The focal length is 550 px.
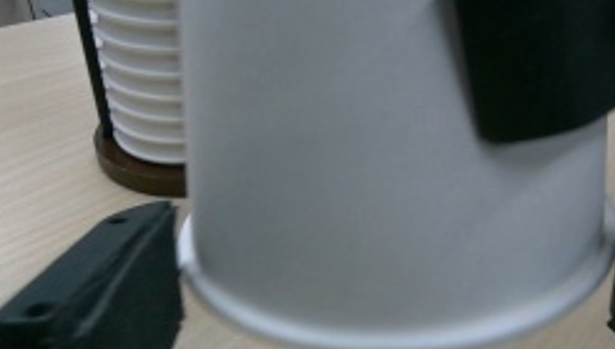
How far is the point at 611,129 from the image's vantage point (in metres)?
0.351

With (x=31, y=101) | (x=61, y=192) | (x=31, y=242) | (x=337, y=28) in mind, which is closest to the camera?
(x=337, y=28)

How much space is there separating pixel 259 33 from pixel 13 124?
31.9 centimetres

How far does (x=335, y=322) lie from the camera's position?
82 millimetres

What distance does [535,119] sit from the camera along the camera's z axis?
63 millimetres

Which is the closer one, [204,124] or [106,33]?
[204,124]

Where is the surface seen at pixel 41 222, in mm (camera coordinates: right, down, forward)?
(-123, 22, 264)

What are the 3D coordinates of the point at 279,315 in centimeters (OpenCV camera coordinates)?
(-0.4, 2.2, 8.6)

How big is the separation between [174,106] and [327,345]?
0.667 feet

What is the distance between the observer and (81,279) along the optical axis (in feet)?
0.236

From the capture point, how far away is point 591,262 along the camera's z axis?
87 millimetres

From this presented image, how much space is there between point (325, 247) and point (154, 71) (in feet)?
0.665

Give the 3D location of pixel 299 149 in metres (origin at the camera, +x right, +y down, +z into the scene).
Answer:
(-0.001, -0.003, 0.074)

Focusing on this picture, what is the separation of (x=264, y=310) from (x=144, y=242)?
0.071ft

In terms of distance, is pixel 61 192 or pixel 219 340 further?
pixel 61 192

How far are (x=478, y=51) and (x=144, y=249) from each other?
5.5 cm

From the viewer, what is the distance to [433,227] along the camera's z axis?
0.242ft

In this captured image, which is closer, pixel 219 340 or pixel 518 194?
pixel 518 194

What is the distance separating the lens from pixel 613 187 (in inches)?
11.67

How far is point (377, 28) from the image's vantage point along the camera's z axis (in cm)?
6.5

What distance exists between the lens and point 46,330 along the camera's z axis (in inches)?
2.49

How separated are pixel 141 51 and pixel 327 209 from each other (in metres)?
0.203

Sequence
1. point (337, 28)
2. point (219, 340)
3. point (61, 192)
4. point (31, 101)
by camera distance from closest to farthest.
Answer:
point (337, 28) → point (219, 340) → point (61, 192) → point (31, 101)
